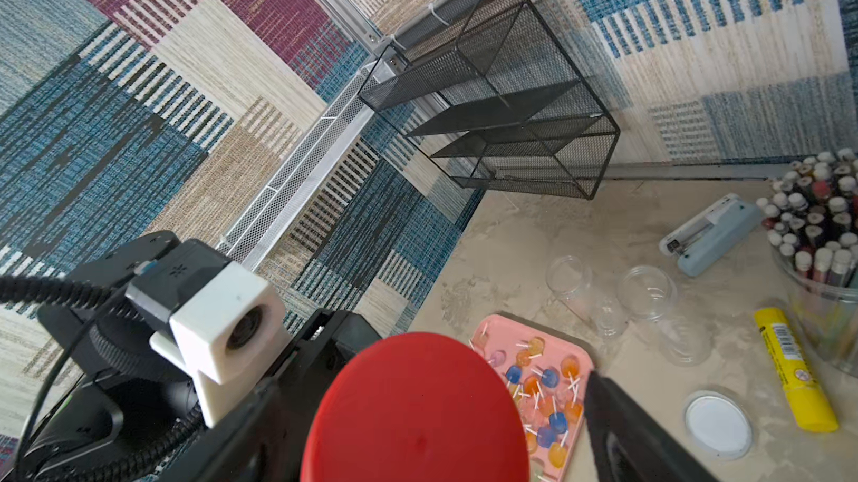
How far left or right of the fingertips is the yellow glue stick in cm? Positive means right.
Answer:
+32
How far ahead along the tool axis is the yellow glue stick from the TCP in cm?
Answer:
14
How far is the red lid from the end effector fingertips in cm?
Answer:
1
